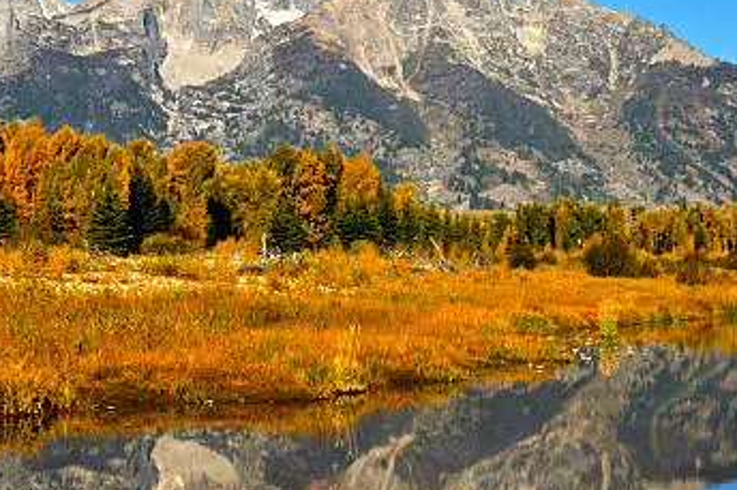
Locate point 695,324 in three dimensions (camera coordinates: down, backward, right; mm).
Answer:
(4890, -67799, 20051)

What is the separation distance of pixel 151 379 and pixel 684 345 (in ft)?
105

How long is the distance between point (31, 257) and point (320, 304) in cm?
1508

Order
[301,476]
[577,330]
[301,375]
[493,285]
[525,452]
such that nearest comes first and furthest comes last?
[301,476] → [525,452] → [301,375] → [577,330] → [493,285]

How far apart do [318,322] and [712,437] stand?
15253 mm

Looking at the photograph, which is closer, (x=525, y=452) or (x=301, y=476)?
(x=301, y=476)

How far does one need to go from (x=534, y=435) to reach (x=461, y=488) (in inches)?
239

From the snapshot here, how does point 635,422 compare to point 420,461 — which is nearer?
point 420,461

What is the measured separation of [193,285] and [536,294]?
25.4 metres

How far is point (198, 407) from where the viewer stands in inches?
1095

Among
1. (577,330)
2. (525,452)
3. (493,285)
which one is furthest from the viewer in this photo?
(493,285)

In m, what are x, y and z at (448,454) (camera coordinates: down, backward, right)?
(4.85, -25.14, 1.85)

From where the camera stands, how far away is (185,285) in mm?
47662

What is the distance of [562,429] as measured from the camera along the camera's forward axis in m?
29.0

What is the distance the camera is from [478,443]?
26460 mm

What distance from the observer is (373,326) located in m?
41.6

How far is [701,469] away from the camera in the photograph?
2583cm

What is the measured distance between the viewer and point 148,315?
3598 centimetres

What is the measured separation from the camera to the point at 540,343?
45.1 metres

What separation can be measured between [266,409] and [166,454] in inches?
230

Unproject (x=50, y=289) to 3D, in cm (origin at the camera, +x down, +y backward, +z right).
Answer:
(165, -3941, -1169)

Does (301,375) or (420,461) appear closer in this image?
(420,461)

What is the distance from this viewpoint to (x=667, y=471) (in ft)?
82.9
